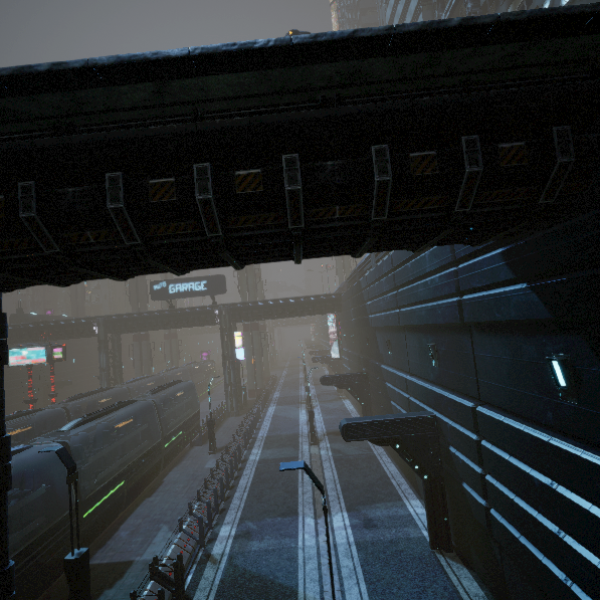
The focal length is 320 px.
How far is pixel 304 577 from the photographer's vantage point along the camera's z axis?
10989 millimetres

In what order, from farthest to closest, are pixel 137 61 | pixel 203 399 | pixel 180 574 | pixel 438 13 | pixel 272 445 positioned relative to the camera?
pixel 203 399
pixel 438 13
pixel 272 445
pixel 180 574
pixel 137 61

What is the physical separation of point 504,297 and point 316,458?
17520 mm

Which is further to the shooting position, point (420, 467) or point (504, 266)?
point (420, 467)

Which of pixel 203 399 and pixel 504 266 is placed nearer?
pixel 504 266

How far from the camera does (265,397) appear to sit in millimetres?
38186

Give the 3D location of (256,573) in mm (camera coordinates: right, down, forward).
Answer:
(-1568, 9902, 11341)

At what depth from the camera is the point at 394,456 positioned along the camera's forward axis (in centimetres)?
1959

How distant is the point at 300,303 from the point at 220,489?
20.8m

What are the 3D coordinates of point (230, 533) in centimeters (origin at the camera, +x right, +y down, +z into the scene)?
(-306, 1029, 1383)

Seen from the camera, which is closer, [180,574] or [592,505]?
[592,505]

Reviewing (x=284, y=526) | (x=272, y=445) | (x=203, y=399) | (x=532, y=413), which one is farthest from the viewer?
(x=203, y=399)

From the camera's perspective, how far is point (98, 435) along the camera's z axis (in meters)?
15.9

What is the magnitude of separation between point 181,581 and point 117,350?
105 ft

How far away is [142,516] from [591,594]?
17518mm

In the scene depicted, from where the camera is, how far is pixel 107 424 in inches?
726

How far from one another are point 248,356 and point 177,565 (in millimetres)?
33725

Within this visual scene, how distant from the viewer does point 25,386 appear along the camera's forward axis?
38.8m

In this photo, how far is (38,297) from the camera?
244ft

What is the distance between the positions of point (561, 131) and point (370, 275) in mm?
15852

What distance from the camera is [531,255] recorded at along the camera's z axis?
666cm

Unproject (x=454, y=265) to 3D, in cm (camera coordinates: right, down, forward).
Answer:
(484, -105, 1024)

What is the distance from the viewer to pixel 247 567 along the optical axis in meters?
11.7
